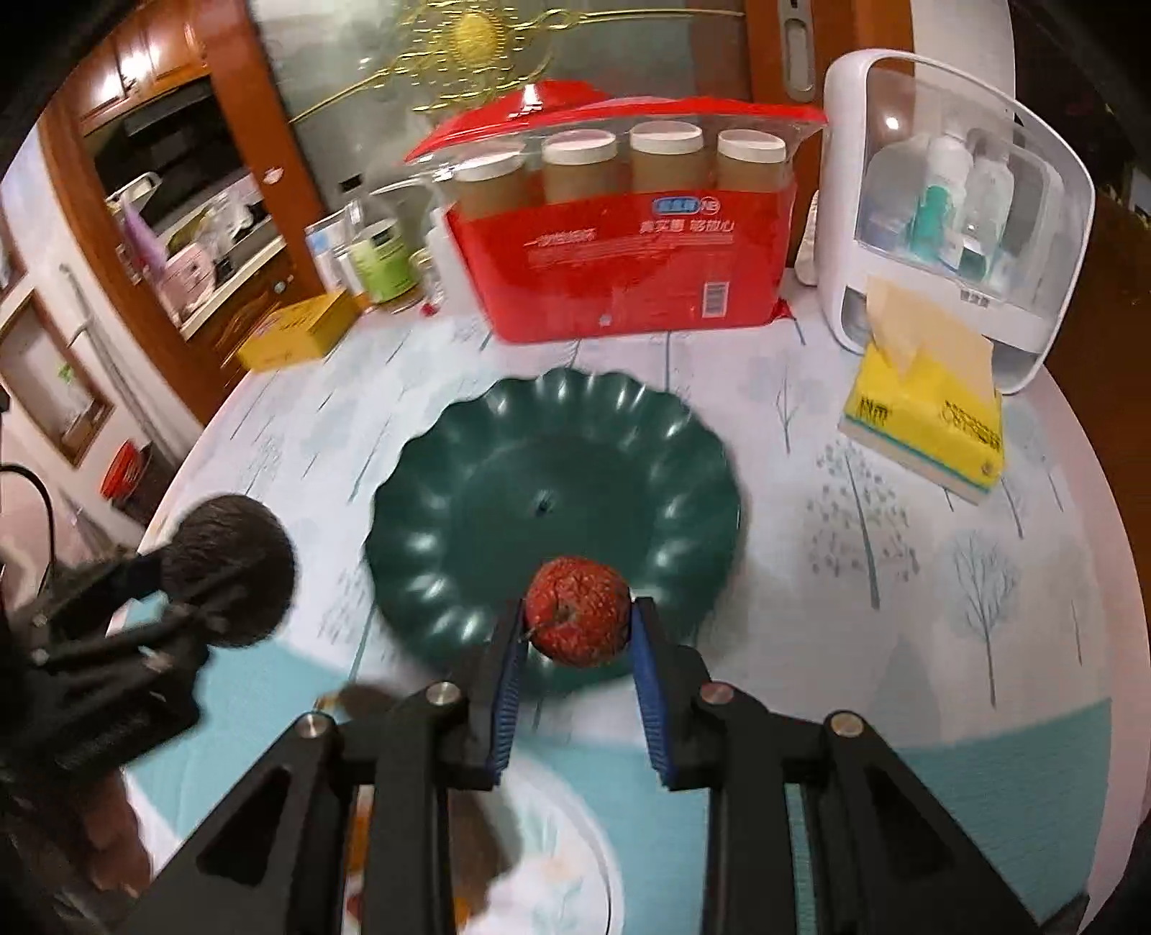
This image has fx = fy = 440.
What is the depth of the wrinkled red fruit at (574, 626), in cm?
11.7
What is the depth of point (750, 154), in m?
0.23
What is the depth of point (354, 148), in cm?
40.9
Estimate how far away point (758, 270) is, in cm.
31.7
